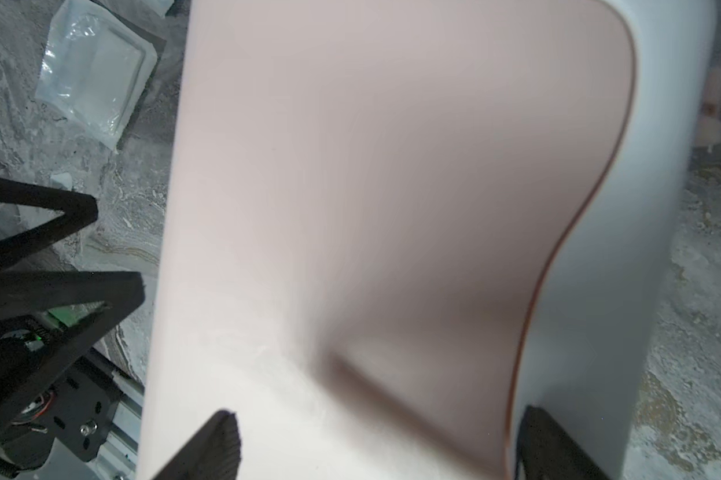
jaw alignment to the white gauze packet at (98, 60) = left: 0.25 metres; up: 0.05 metres
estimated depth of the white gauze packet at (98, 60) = 0.33 metres
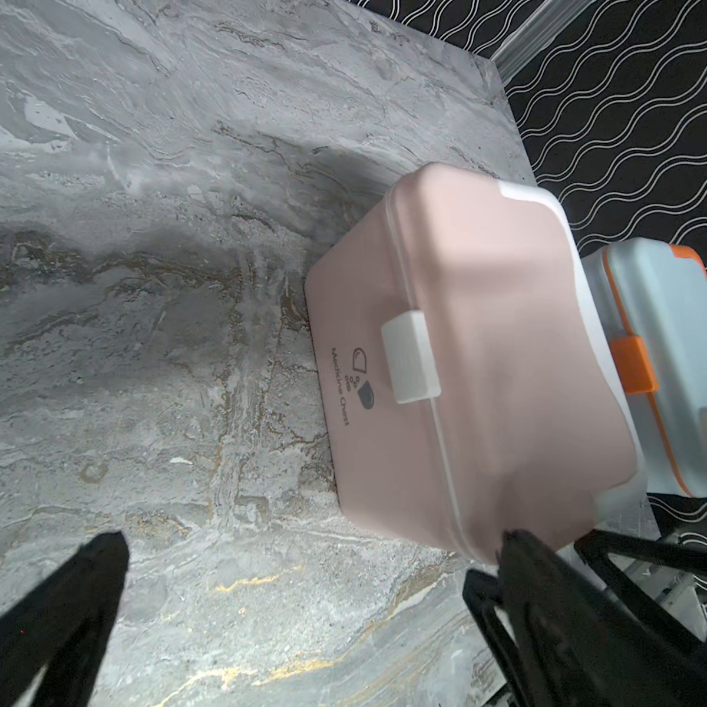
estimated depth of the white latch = 0.22 metres
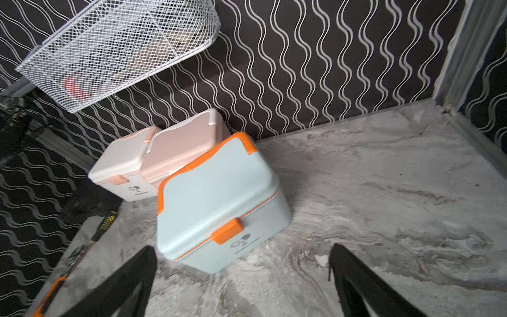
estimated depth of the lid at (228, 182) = 0.30 metres
